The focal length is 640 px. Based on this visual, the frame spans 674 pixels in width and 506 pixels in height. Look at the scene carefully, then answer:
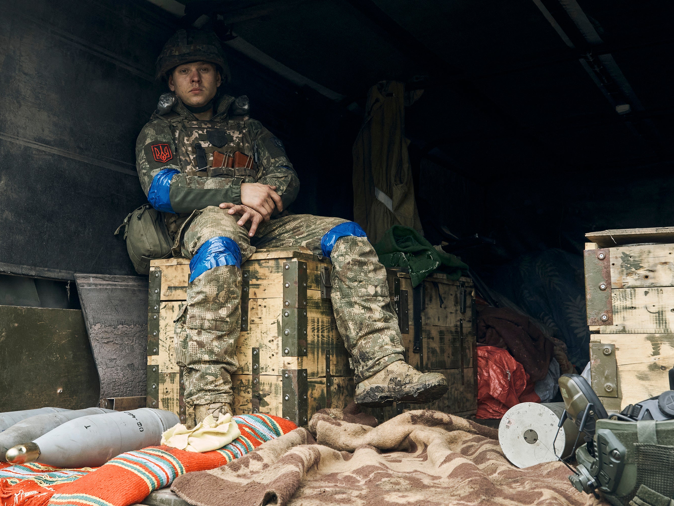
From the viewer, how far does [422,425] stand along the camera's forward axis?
2539 mm

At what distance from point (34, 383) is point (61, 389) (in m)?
0.14

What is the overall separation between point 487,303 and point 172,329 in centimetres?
310

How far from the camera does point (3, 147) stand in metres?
2.86

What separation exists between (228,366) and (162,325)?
0.50 m

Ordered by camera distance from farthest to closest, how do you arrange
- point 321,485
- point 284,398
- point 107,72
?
point 107,72 > point 284,398 > point 321,485

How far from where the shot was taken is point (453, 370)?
3825 millimetres

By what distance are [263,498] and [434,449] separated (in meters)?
0.79

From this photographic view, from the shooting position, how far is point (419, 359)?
3497 mm

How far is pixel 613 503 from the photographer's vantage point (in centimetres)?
156

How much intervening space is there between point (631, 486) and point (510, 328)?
308 centimetres

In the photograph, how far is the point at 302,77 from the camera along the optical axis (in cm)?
468

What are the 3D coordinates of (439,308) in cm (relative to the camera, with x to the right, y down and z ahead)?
(60, 33, 380)

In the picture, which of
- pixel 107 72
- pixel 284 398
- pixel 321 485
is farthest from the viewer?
pixel 107 72

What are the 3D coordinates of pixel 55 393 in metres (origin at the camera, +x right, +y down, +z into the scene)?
(-1.27, 0.63, 2.87)

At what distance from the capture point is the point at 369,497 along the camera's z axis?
1.74m

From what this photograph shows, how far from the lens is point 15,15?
2.94 metres

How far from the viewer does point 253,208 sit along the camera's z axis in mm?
3065

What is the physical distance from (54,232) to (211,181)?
0.79 metres

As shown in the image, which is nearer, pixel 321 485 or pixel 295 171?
pixel 321 485

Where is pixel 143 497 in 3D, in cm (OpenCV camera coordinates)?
(-52, 65, 171)

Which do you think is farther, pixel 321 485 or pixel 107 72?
pixel 107 72

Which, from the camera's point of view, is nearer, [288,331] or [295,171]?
[288,331]
